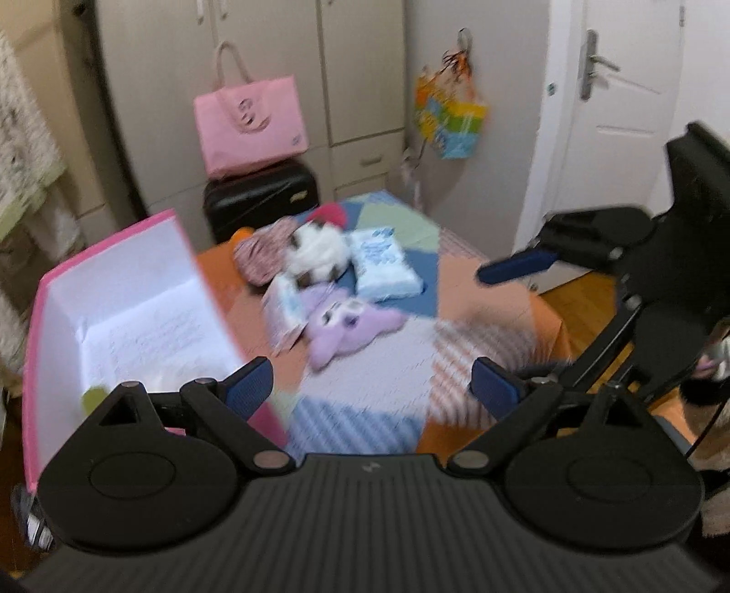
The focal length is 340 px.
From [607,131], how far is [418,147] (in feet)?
2.420

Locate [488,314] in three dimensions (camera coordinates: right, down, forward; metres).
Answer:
(0.134, 0.036, 0.363)

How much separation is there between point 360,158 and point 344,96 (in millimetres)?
270

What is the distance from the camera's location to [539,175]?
84.7cm

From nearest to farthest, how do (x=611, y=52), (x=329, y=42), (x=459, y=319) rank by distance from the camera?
(x=459, y=319) → (x=611, y=52) → (x=329, y=42)

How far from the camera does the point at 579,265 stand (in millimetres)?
179

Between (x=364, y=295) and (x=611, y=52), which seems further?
(x=611, y=52)

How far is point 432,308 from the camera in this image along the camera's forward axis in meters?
0.373

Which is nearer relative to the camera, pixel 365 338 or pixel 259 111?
pixel 365 338

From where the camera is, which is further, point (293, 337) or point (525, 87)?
point (525, 87)

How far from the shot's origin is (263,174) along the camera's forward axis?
951 millimetres

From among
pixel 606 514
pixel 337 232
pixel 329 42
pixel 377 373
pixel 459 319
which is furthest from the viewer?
pixel 329 42

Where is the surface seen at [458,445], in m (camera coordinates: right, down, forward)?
(0.075, 0.136, 0.254)

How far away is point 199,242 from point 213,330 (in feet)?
2.914

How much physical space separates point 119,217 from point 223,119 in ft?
1.925

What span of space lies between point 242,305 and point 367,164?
3.485ft

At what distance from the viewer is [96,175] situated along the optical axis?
33.24 inches

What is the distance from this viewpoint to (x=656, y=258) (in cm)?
13.6

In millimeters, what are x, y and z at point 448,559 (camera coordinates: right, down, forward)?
(11, 37, 34)

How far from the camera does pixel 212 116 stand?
81.8 cm

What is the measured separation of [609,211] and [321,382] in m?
0.276

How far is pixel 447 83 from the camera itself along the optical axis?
0.882 m

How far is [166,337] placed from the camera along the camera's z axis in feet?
1.118
